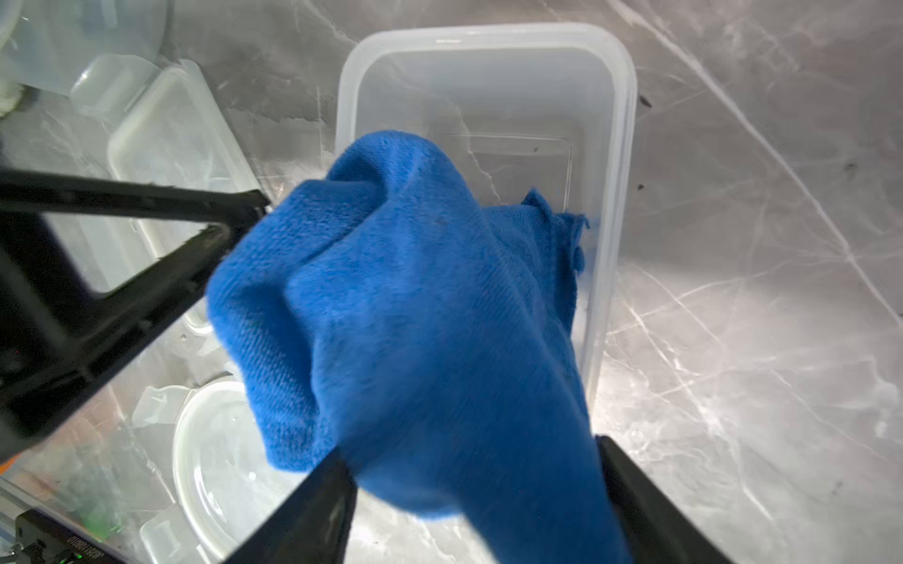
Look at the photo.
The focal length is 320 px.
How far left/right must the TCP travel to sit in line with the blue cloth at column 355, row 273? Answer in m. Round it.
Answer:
0.03 meters to the left.
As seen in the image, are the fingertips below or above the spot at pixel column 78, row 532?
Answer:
Above.
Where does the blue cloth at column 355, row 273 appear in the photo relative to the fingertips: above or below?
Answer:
Above.
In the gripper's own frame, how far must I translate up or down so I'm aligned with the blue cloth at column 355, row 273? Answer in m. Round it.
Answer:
0.05 meters up.
